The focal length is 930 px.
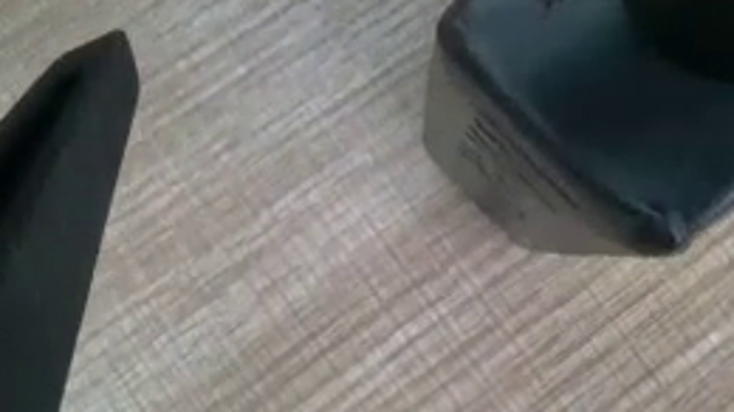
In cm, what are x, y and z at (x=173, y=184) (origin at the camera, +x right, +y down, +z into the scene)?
(-4.0, -0.5, 19.4)

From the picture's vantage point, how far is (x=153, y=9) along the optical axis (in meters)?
0.195

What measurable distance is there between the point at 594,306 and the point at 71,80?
12.2cm

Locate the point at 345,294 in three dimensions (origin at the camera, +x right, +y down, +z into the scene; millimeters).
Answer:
(-4, 18, 193)

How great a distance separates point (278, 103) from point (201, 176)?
0.022 m

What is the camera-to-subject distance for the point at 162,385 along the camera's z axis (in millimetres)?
192

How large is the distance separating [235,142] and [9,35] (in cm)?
5.3

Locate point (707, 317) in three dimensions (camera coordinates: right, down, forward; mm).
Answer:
(71, 23, 192)

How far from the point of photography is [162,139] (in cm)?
19.4

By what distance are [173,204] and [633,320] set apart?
0.098 m

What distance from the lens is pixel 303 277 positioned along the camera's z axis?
193mm

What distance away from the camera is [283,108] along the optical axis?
0.637 feet

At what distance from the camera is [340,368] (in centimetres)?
19.2

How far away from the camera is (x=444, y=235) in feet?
0.633

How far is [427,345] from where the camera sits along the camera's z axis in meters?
0.192

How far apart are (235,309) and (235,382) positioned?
1.5cm

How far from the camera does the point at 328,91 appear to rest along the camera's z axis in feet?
0.637

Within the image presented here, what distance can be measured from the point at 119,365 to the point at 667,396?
0.111 m
